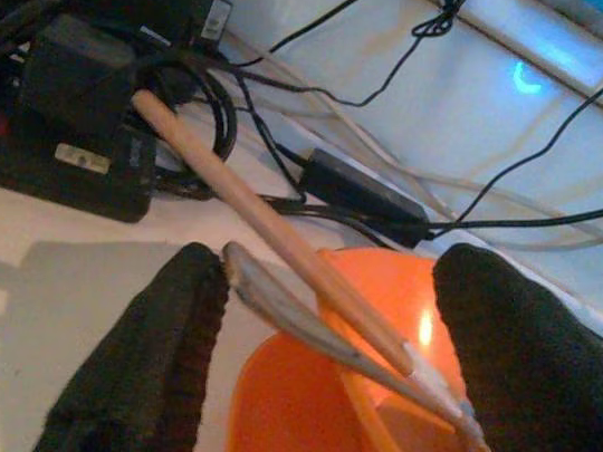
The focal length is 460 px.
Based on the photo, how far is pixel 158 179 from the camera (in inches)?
11.13

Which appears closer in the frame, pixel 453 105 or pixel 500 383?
pixel 500 383

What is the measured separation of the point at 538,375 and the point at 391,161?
0.418 m

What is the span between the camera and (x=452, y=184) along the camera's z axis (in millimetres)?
475

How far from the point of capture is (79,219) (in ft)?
0.730

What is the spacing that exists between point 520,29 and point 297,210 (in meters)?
0.263

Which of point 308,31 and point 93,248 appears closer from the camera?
point 93,248

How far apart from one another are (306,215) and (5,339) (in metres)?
0.263

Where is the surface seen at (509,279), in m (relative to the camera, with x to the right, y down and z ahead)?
(0.038, 0.010, 0.082)

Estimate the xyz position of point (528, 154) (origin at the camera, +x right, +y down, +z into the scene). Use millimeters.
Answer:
(226, -70, 450)

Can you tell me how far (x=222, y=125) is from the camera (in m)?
0.311

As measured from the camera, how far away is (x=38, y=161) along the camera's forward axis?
211mm

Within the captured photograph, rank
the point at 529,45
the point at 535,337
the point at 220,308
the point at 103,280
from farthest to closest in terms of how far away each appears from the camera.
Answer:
the point at 529,45 → the point at 103,280 → the point at 220,308 → the point at 535,337

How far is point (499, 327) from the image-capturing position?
0.255ft

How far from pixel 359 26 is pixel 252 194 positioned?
383 millimetres

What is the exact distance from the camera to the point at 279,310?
0.096 metres

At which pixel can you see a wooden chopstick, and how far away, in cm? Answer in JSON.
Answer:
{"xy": [267, 232], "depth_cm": 12.3}

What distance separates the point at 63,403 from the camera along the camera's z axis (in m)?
0.059
